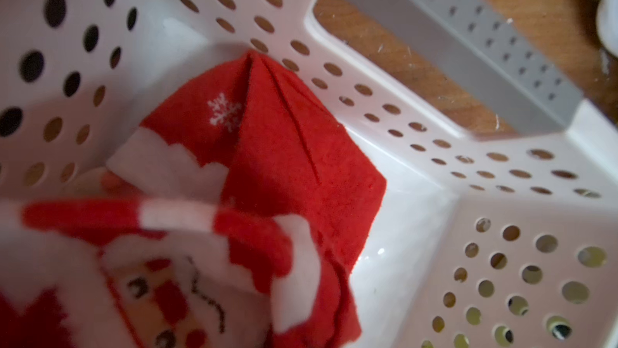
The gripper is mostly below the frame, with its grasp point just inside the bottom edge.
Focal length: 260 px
The vertical component of the white basket at [453, 182]'s offset from the gripper axis, in the wrist image, is 2.9 cm up.
To be in line with the white basket at [453, 182], the fingertips should slide 8.9 cm to the right.
The range from the camera to the white basket at [453, 182] is 15.0 cm.
